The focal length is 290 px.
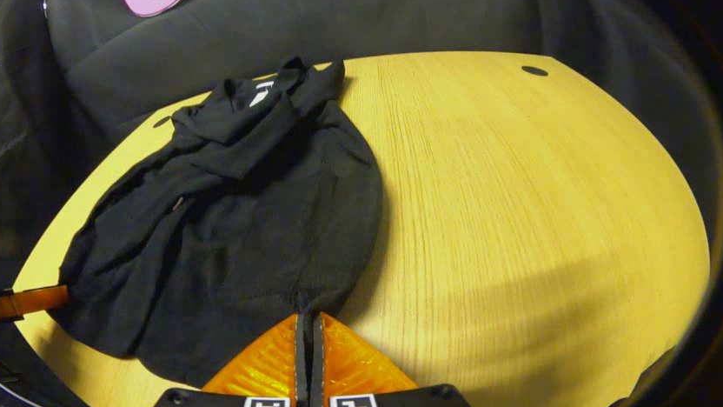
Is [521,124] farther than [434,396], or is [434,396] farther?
[521,124]

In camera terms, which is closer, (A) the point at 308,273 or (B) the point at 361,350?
(B) the point at 361,350

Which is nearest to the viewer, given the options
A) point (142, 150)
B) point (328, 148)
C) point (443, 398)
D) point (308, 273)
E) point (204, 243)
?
point (443, 398)

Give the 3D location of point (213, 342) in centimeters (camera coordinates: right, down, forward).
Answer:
(-9.6, 10.7, 15.3)

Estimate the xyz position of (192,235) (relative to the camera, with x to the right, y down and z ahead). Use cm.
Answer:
(-15.2, 3.1, 22.6)

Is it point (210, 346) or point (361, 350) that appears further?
point (210, 346)

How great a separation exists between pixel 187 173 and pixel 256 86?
11.90 inches

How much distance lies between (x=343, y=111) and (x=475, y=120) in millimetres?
165

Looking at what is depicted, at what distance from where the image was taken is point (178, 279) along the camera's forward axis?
0.191 metres

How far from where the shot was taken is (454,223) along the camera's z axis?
0.212 metres

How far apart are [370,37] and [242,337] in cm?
72.9

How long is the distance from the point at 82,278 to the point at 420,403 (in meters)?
0.351

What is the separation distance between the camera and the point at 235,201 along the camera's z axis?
0.845 feet

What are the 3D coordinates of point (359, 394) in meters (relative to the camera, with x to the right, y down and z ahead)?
(0.003, 0.073, 0.078)

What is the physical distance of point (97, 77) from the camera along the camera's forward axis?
22.04 inches

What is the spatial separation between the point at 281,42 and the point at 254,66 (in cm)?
11.4

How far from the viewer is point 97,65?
0.525m

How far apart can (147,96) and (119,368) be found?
3.087 feet

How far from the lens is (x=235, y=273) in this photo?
0.646ft

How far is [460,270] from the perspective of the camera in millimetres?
183

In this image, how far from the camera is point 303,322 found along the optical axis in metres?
0.130

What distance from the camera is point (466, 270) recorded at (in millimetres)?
182

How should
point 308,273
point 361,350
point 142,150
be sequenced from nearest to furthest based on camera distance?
1. point 361,350
2. point 308,273
3. point 142,150
